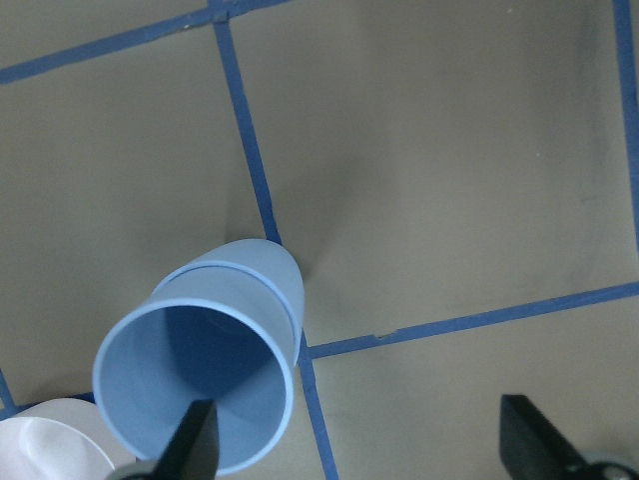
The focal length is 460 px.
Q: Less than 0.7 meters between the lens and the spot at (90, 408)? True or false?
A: true
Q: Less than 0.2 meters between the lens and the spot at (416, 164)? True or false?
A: false
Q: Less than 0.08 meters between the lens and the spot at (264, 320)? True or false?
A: false
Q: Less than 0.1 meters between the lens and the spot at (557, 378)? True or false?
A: false
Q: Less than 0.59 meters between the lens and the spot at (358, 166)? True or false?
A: true
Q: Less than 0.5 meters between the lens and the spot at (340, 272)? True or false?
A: true
